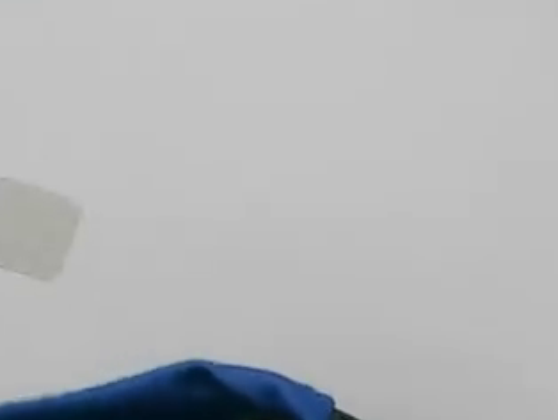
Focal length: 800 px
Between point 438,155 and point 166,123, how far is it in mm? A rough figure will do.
216 millimetres
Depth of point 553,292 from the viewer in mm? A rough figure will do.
683 millimetres
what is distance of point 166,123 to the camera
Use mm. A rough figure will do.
590 millimetres
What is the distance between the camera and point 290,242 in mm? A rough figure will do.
616 millimetres
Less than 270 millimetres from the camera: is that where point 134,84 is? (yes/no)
no
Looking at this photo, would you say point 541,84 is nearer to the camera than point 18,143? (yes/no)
no
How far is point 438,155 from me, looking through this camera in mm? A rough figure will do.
646 millimetres
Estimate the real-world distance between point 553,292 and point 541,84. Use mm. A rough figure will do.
180 millimetres
